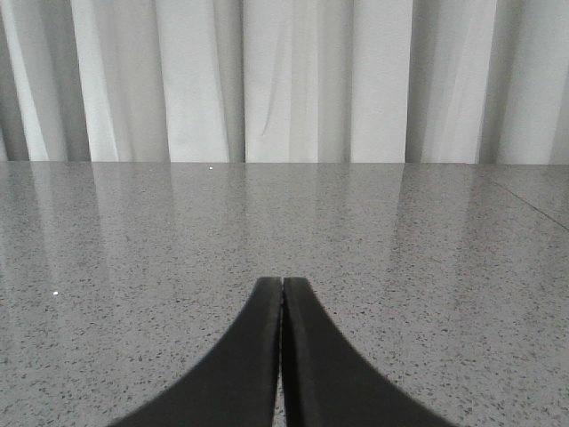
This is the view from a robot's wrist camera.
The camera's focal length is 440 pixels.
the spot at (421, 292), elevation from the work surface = 0.0 centimeters
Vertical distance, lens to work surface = 20.0 centimeters
